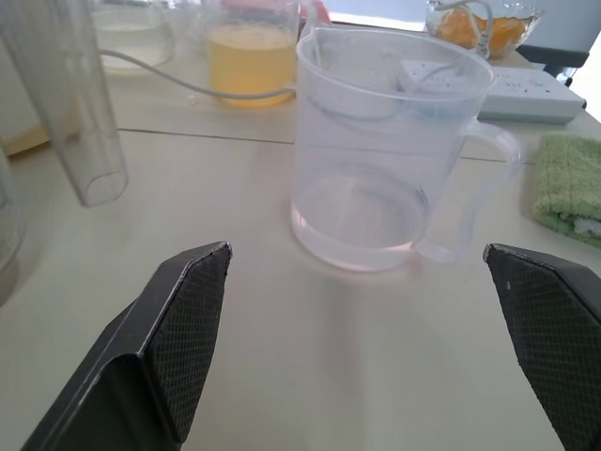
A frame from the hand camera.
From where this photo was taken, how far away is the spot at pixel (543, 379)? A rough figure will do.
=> around 74 mm
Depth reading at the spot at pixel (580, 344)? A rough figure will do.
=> around 64 mm
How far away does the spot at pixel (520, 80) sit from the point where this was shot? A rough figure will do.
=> around 410 mm
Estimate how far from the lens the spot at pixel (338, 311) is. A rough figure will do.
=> around 184 mm
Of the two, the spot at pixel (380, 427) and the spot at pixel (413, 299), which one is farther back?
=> the spot at pixel (413, 299)
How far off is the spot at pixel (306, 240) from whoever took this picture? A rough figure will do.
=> around 213 mm
